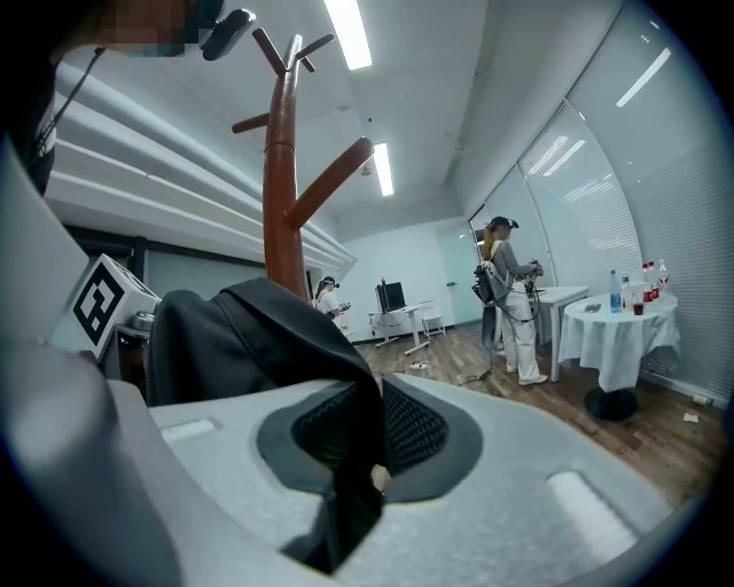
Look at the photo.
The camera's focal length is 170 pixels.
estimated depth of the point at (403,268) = 4.15 meters
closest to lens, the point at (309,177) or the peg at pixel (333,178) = the peg at pixel (333,178)
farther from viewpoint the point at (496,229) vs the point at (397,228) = the point at (397,228)
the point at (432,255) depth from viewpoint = 4.02 meters
